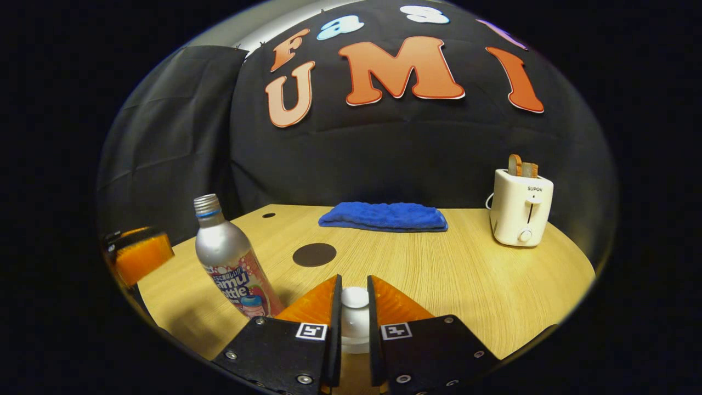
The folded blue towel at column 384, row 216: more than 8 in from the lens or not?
yes
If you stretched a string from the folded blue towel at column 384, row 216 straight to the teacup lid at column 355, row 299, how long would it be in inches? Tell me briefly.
Somewhere around 14.6 in.
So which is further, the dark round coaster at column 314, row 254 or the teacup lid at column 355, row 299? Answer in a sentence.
The more distant is the dark round coaster.
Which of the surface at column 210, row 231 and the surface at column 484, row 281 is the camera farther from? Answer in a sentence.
My answer is the surface at column 484, row 281.
